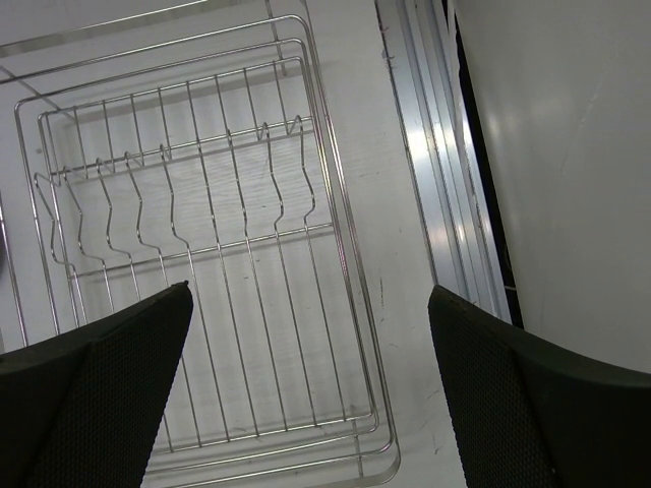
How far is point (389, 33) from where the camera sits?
0.429 meters

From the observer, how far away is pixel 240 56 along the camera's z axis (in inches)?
16.48

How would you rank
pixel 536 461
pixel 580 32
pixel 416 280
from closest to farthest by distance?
pixel 536 461 → pixel 580 32 → pixel 416 280

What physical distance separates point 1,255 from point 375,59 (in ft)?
1.502

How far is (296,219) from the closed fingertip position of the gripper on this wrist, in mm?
274

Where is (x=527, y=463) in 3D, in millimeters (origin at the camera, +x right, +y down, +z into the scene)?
(40, 42, 78)

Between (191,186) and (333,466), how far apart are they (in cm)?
33.2

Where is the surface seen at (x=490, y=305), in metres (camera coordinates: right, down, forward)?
(0.185, 0.062, 0.444)

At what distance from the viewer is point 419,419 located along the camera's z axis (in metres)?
0.415

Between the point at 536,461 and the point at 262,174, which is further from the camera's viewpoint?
the point at 262,174

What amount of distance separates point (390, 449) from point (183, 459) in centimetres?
22.1

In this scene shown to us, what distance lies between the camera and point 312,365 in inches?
16.46

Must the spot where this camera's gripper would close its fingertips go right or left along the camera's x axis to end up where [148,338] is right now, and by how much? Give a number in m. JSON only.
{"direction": "left", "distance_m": 0.045}

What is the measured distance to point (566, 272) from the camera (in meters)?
0.335

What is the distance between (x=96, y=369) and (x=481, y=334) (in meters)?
0.091

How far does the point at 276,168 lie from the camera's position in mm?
419

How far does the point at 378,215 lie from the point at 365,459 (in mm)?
257

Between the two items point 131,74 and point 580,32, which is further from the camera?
point 131,74

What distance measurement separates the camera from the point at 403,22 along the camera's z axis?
1.432 feet

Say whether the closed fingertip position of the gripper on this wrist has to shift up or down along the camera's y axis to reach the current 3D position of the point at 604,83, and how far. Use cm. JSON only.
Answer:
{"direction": "up", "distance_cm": 12.0}

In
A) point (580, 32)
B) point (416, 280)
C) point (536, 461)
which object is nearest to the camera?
point (536, 461)

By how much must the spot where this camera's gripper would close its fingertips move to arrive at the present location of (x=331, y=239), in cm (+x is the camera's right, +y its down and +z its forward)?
(1.2, -2.8, 26.7)

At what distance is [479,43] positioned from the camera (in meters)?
0.412

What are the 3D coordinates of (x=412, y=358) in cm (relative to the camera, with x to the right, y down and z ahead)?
(9.0, 11.3, 41.4)

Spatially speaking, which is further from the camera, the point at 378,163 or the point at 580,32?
the point at 378,163

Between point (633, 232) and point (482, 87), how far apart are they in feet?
0.840

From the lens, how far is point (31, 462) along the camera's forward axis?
0.232 feet
